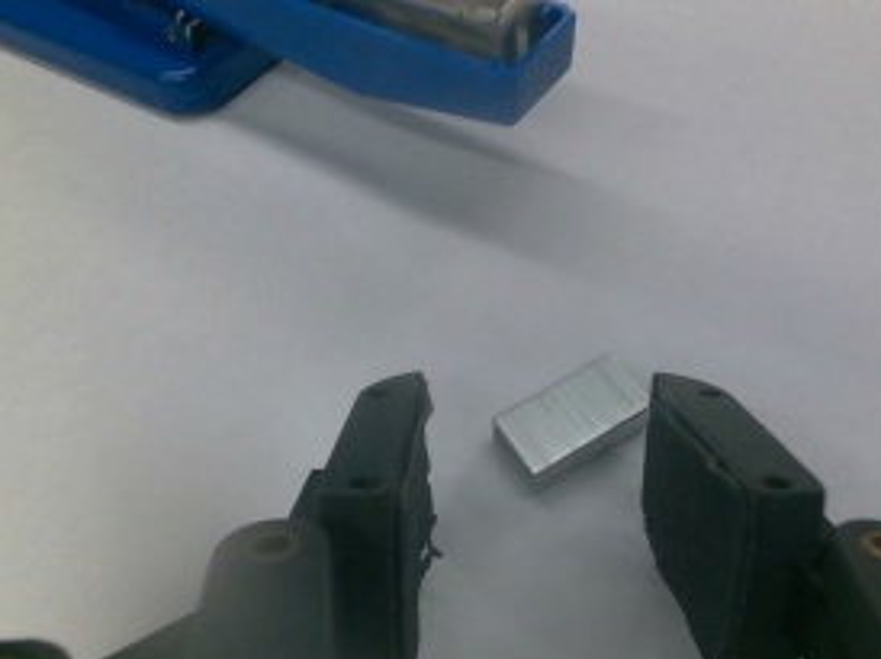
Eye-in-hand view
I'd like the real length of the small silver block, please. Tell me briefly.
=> Probably 27 millimeters.
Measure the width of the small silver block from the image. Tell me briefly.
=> 14 millimeters or so.
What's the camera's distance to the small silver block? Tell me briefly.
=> Looks like 119 millimeters.
